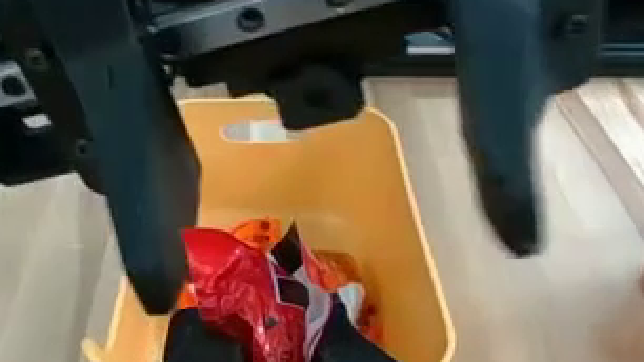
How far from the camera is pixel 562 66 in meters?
0.151

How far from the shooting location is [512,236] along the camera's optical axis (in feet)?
0.313

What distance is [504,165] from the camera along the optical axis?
0.095m

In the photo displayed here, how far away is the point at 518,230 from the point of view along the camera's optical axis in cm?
9.4

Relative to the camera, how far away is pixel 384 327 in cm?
34.4

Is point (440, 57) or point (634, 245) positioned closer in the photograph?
point (634, 245)

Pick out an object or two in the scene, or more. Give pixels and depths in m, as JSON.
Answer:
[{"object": "red candy", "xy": [253, 306], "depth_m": 0.092}]

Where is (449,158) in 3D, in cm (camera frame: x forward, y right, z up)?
(50.1, 8.7, 1.5)

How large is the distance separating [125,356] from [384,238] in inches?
5.79

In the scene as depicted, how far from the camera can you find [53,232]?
1.343 feet

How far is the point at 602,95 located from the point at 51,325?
1.497 feet

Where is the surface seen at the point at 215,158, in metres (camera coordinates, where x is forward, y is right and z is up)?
(0.407, -0.064, 0.013)

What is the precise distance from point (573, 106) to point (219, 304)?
525 millimetres

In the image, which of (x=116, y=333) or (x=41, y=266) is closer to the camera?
(x=116, y=333)

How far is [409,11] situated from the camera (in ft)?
0.527

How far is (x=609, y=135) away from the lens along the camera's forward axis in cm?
53.8

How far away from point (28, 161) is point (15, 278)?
22.8 centimetres

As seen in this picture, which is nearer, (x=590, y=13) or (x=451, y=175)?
(x=590, y=13)
